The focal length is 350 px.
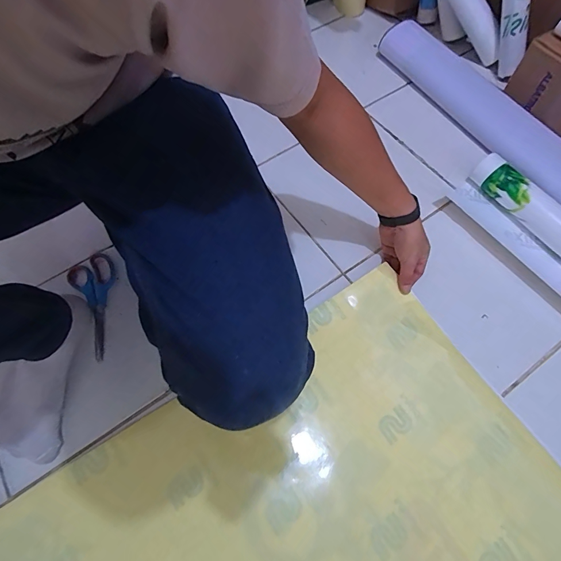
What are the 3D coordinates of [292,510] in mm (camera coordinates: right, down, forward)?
(16, 314, 483)

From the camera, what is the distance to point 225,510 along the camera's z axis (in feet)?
1.583

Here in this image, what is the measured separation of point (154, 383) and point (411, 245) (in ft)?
1.552

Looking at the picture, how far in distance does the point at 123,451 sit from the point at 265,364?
0.352 meters

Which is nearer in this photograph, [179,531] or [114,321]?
[179,531]

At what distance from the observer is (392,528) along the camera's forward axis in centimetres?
47.0

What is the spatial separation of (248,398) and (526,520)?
0.453 meters

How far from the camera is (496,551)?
1.504ft

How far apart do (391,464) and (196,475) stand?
0.278 metres

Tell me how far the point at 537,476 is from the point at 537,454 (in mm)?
29

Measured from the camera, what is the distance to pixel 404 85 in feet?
2.781

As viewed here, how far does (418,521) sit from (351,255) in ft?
1.347

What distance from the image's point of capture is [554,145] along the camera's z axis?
71.1 cm

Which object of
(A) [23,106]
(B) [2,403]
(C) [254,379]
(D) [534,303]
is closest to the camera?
(A) [23,106]

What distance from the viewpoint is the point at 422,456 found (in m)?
0.504

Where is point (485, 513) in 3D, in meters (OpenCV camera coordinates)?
(0.275, 0.312, 0.474)

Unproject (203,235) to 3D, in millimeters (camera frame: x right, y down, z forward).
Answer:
(-67, -39, 309)

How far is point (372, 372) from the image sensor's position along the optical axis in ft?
1.835

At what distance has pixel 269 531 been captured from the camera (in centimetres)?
46.9

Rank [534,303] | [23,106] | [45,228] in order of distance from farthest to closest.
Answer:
[45,228] → [534,303] → [23,106]

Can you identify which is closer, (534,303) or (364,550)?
(364,550)

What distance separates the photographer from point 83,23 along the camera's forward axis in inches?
6.91
